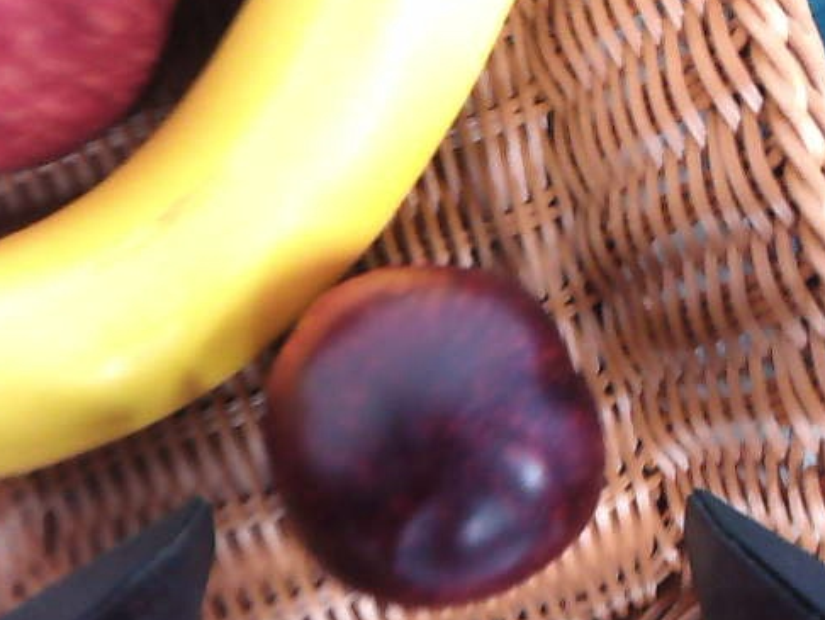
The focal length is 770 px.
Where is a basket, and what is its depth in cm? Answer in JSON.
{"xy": [713, 260], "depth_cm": 14.8}
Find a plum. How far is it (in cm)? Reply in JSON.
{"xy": [437, 430], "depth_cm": 11.4}
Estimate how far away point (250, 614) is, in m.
0.17
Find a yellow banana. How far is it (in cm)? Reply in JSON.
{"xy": [184, 245], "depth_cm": 13.1}
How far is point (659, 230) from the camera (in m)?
0.16
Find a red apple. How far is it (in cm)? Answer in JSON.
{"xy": [24, 33], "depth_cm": 11.5}
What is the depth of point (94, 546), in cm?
16.7
